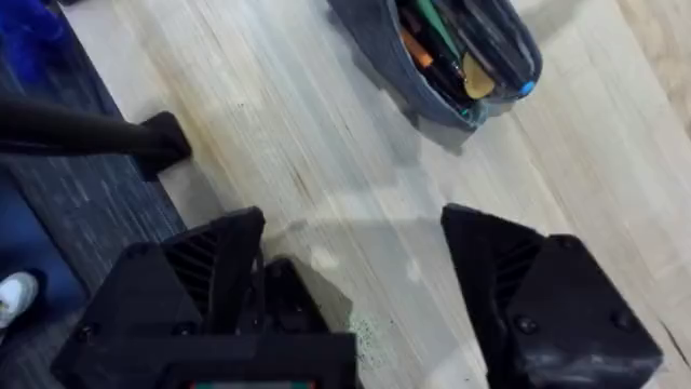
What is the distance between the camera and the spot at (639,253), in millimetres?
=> Looks like 370 millimetres.
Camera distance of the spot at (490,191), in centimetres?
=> Roughly 37 centimetres from the viewpoint.
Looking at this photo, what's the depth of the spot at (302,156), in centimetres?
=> Maybe 37 centimetres.
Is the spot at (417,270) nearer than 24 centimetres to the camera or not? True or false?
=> False
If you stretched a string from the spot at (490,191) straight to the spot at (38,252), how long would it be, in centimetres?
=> 142 centimetres or so.
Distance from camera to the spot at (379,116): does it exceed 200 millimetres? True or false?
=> True
